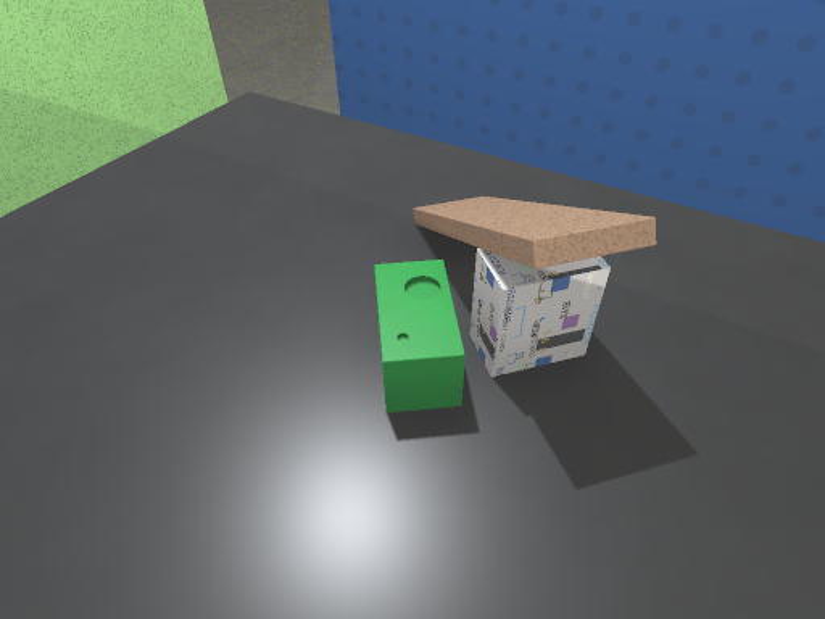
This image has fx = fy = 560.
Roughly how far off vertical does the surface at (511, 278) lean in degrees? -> approx. 89°
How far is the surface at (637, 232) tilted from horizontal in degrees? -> approx. 62°
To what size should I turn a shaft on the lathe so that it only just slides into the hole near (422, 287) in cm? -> approx. 2.5 cm
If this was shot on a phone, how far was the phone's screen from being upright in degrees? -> approx. 43°
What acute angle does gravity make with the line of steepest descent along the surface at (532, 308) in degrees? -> approx. 0°
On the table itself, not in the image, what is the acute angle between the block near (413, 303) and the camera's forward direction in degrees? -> approx. 5°
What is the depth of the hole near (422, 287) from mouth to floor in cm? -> approx. 0.5 cm
